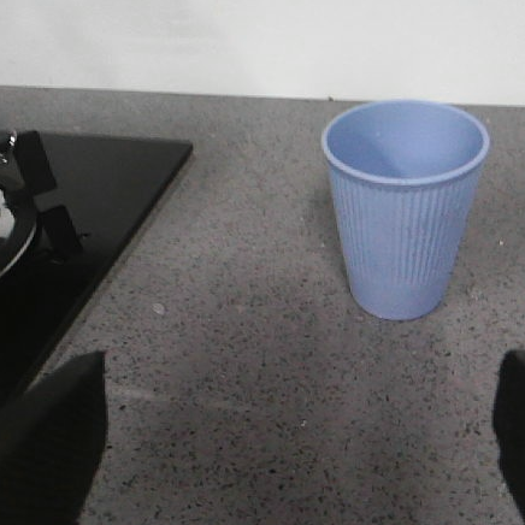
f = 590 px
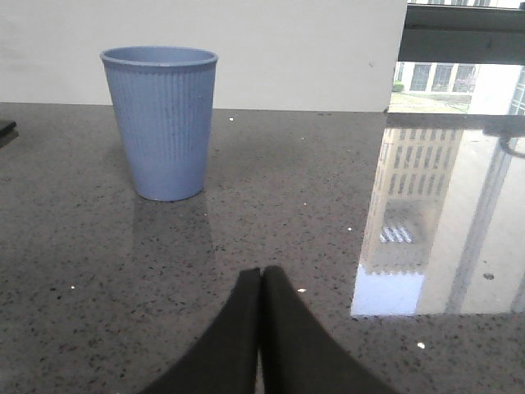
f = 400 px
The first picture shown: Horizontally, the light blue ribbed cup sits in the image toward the right.
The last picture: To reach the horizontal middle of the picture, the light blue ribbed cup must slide right.
